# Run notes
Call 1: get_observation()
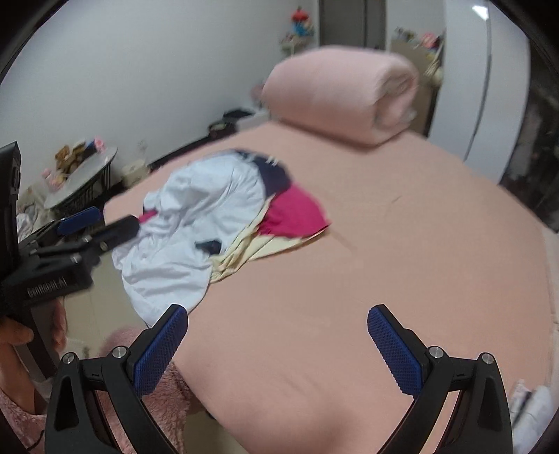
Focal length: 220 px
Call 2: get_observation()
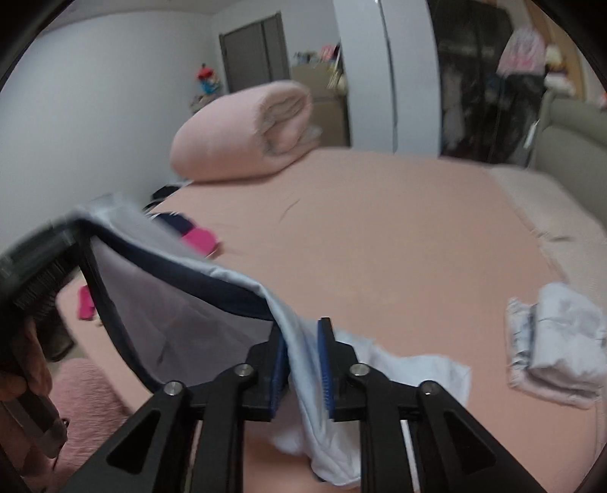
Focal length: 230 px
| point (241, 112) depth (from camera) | 73.0 centimeters |
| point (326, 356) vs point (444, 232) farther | Point (444, 232) |
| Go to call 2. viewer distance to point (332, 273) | 42.4 centimeters |
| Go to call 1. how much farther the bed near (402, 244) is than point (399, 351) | 34.0 centimeters |
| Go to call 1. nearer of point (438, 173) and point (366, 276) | Point (366, 276) |
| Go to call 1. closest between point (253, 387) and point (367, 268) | Point (253, 387) |
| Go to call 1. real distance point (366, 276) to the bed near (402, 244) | 13.0 centimeters |
